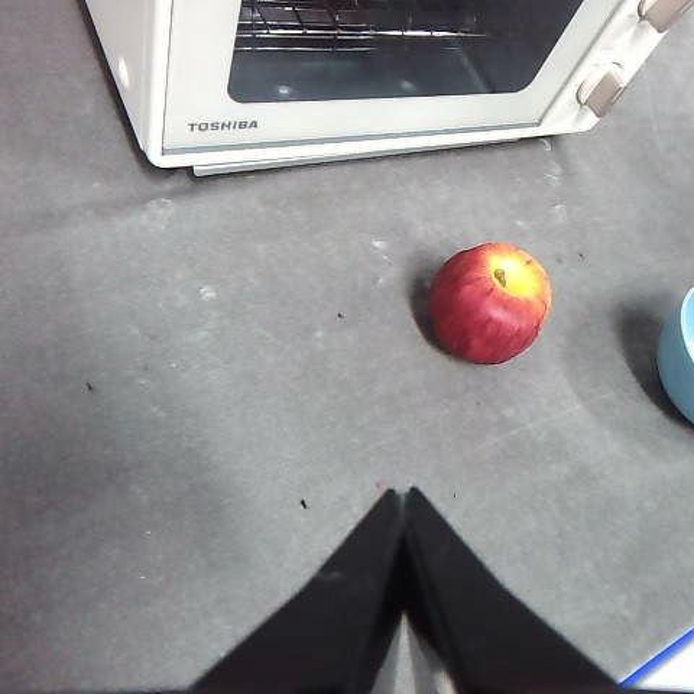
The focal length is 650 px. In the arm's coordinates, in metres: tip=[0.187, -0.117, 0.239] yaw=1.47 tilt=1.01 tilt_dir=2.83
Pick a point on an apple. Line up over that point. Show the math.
Apple: at (490, 289)
Going straight down, the gripper lands at: (255, 691)
Offset right in the image ≈ 0.102 m
Offset up in the image ≈ 0.204 m
Image right, in the arm's axes = (cos(yaw), sin(yaw)) = (cos(1.47), sin(1.47)) = (0.101, 0.995)
Image up, in the arm's axes = (-sin(yaw), cos(yaw)) = (-0.995, 0.101)
Move = offset right · image right + offset up · image up = 0.102 · (0.101, 0.995) + 0.204 · (-0.995, 0.101) = (-0.193, 0.122) m
New position = tip + move = (0.187, -0.117) + (-0.193, 0.122) = (-0.006, 0.005) m
Distance to move = √((-0.193)² + 0.122²) = 0.228 m
Lined up before the move (within 0.02 m)? 0.228 ≥ 0.02, so no
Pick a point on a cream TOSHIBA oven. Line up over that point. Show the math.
Cream TOSHIBA oven: at (234, 86)
Going straight down, the gripper lands at: (255, 691)
Offset right in the image ≈ -0.059 m
Offset up in the image ≈ 0.277 m
Image right, in the arm's axes = (cos(yaw), sin(yaw)) = (cos(1.47), sin(1.47)) = (0.101, 0.995)
Image up, in the arm's axes = (-sin(yaw), cos(yaw)) = (-0.995, 0.101)
Move = offset right · image right + offset up · image up = -0.059 · (0.101, 0.995) + 0.277 · (-0.995, 0.101) = (-0.282, -0.031) m
New position = tip + move = (0.187, -0.117) + (-0.282, -0.031) = (-0.095, -0.148) m
Distance to move = √((-0.282)² + (-0.031)²) = 0.284 m
Lined up before the move (within 0.02 m)? 0.284 ≥ 0.02, so no
